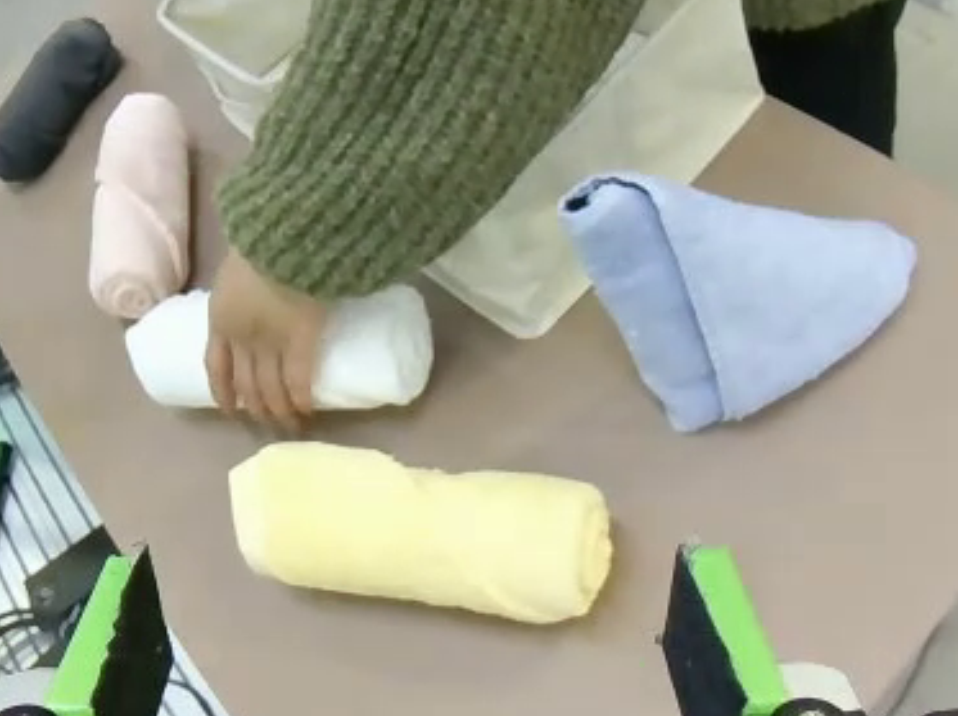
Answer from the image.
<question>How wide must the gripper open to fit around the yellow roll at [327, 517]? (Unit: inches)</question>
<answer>That'd be about 3.0 in.</answer>
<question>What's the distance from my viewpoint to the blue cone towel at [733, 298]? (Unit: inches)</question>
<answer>I'd say 19.0 in.</answer>
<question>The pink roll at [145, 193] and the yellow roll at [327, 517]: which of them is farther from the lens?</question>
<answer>The pink roll is further away.</answer>
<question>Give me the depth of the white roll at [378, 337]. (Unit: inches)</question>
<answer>Roughly 23.4 in.</answer>
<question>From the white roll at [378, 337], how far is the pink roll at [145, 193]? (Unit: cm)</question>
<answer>Roughly 29.8 cm.</answer>
